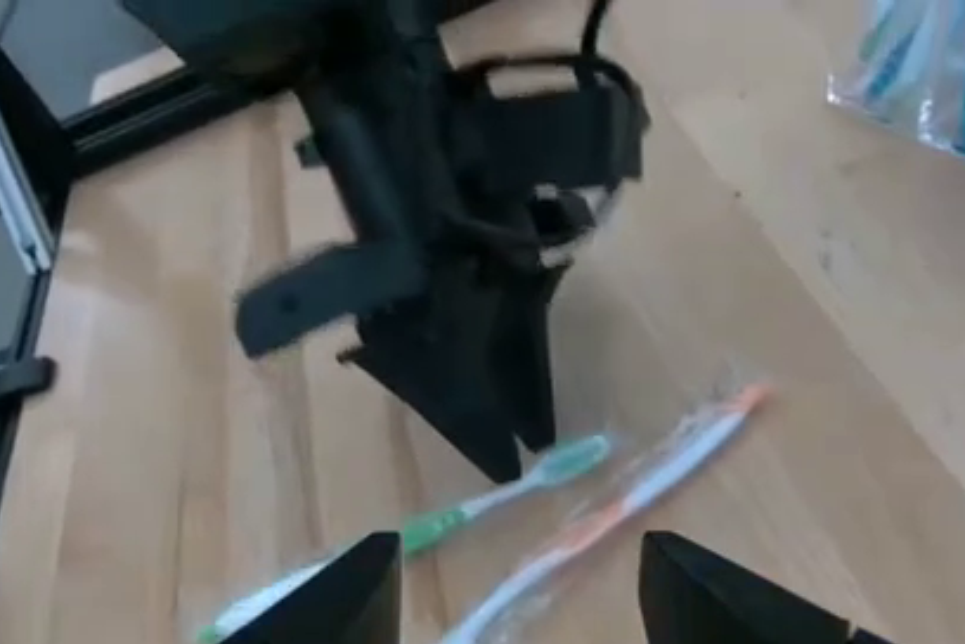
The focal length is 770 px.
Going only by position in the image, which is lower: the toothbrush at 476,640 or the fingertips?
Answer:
the toothbrush at 476,640
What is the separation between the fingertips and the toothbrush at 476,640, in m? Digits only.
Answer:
0.183
